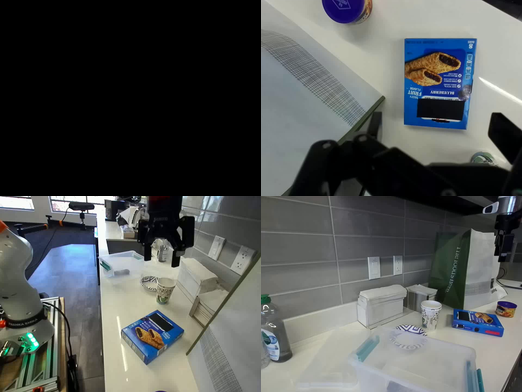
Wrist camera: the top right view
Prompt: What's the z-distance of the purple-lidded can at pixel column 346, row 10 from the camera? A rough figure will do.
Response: 40 cm

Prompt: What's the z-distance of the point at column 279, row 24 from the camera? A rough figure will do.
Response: 48 cm

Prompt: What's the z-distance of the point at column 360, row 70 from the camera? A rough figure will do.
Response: 50 cm

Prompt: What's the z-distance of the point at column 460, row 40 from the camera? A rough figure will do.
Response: 39 cm

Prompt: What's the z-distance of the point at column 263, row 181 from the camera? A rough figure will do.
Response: 24 cm

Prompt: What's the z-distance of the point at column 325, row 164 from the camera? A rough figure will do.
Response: 9 cm

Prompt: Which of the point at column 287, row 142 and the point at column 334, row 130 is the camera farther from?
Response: the point at column 334, row 130

